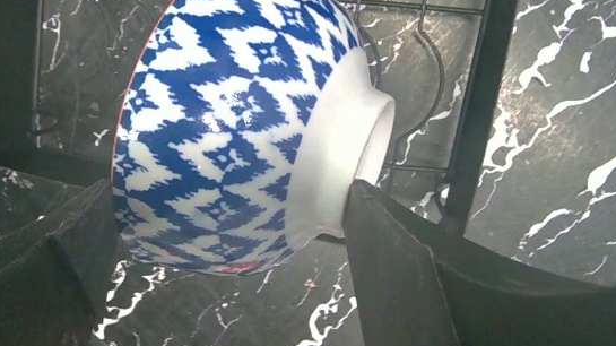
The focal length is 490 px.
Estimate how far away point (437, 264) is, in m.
0.078
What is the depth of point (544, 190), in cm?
28.7
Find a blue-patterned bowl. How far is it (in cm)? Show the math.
Position in the image: (254, 127)
Endpoints: (134, 74), (351, 183)
Size in pixels = √((351 - 134)² + (183 - 74)²) = 243 px
True size ≈ 6.5 cm
Distance from the camera = focal length · true size / size in pixels = 490 · 6.5 / 243 = 13.1 cm
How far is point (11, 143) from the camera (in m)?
0.326
